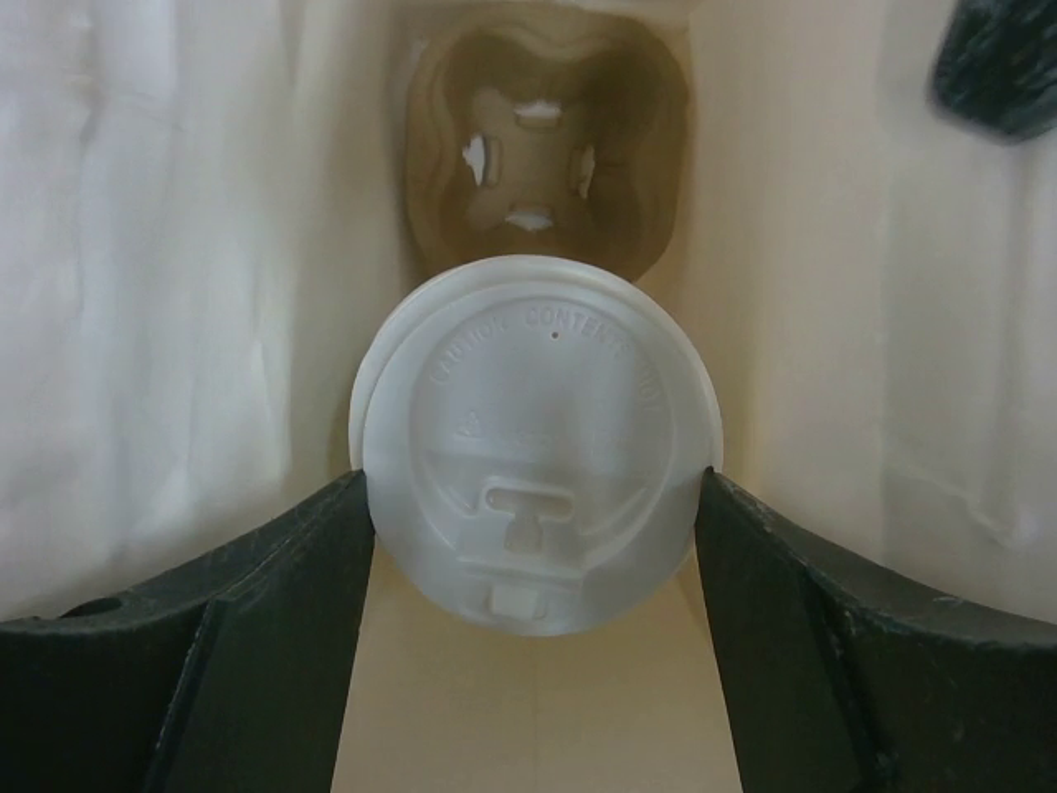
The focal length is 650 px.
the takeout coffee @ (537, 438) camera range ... 0.142 m
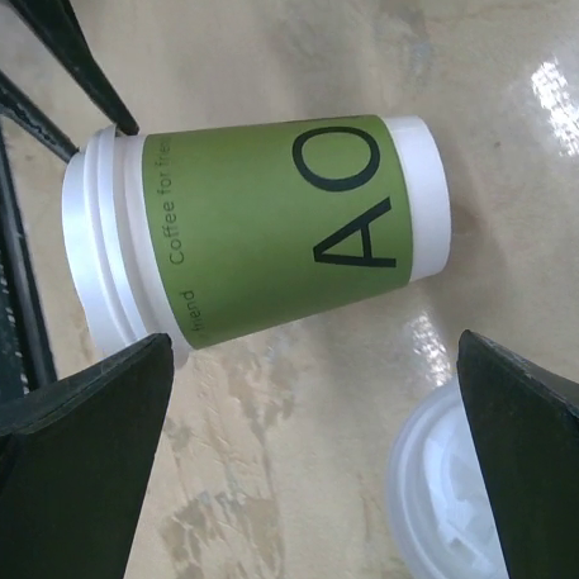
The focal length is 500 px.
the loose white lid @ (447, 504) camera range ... 0.206 m
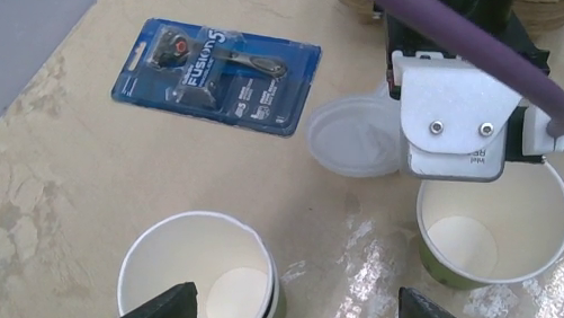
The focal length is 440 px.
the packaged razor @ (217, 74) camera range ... 0.410 m
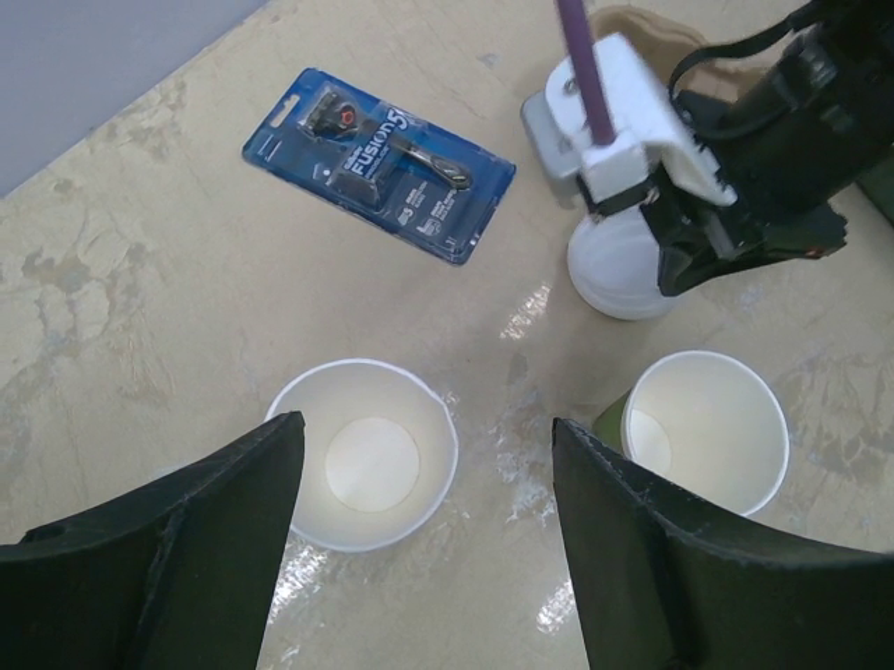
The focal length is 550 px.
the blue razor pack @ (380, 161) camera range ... 0.405 m
